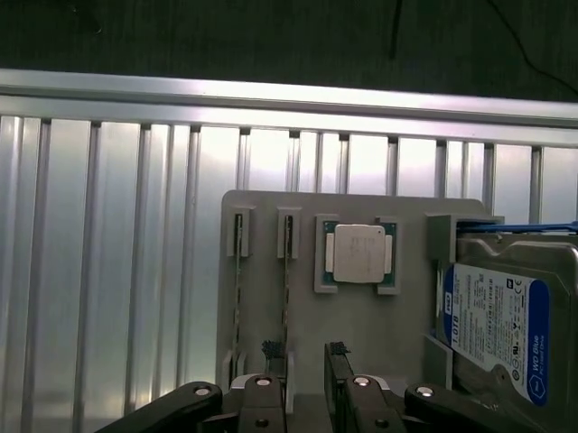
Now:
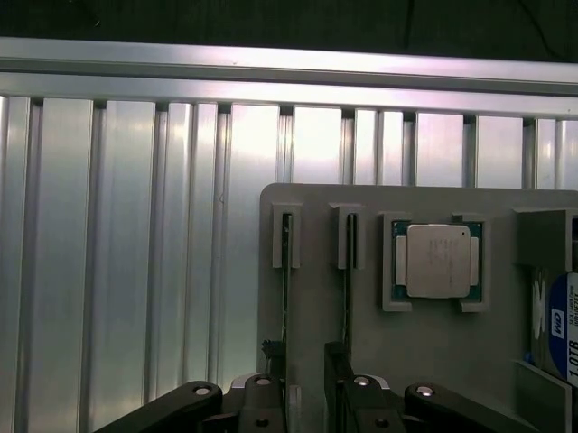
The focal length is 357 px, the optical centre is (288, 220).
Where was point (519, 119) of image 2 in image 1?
[433, 141]
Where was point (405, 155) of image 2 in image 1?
[340, 168]
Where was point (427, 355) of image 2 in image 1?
[352, 329]
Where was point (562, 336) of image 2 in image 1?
[450, 312]
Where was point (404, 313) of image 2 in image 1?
[331, 294]
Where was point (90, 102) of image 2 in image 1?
[89, 122]
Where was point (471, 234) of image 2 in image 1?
[386, 233]
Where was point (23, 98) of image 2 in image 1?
[34, 119]
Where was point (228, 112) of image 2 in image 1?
[198, 131]
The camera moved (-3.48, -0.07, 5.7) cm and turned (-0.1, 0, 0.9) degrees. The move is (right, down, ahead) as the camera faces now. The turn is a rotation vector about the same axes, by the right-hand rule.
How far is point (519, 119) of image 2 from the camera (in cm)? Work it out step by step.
Match in image 1: (433, 141)
Lens distortion: small
Without the rotation = (433, 141) rotated by (0.1, 0, -0.9) degrees = (432, 138)
Disparity in x = 432 − 519 = -87 px
Pixels from centre = 432 − 288 = 144 px
Depth = (focal length × move right − pixels from centre × move ahead) ÷ disparity = (357 × (-3.48) − 144 × 5.7) ÷ (-87) = (-1242.36 − 820.8) ÷ (-87) = -2063.16 ÷ (-87) = 23.7 cm
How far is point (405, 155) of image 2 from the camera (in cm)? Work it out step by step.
Match in image 1: (340, 168)
Lens distortion: small
Without the rotation = (340, 168) rotated by (0.1, 0, -0.9) degrees = (339, 167)
Disparity in x = 339 − 405 = -66 px
Pixels from centre = 339 − 288 = 51 px
Depth = (focal length × move right − pixels from centre × move ahead) ÷ disparity = (357 × (-3.48) − 51 × 5.7) ÷ (-66) = (-1242.36 − 290.7) ÷ (-66) = -1533.06 ÷ (-66) = 23.2 cm
